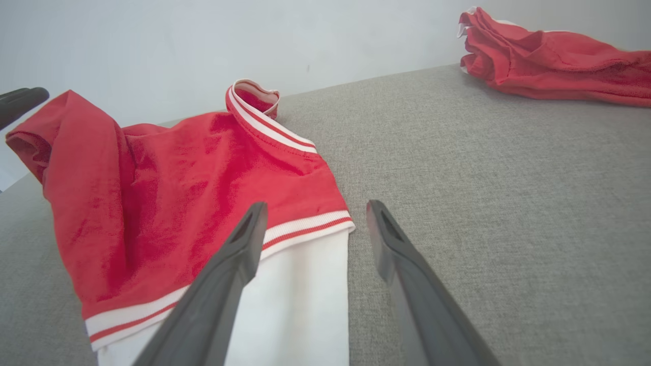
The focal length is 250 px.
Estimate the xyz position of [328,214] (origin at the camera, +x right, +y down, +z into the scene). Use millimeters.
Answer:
(1, 9, 156)

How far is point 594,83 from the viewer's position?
18.6 cm

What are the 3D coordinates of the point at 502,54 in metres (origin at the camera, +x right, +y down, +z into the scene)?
(0.159, -0.132, 0.215)

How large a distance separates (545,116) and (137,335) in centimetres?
32.4

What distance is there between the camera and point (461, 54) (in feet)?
1.524

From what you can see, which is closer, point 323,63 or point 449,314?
point 449,314

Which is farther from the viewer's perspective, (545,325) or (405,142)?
(405,142)

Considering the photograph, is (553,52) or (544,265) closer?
(544,265)

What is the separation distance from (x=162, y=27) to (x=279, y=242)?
22.88 inches

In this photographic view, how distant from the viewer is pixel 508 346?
10.0 centimetres

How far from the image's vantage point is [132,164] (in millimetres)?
206

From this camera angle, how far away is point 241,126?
211 mm

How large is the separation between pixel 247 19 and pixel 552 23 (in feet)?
1.845

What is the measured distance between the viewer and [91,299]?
13.6cm

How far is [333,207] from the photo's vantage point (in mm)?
159

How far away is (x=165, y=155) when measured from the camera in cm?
20.2

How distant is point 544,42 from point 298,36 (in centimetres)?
41.4
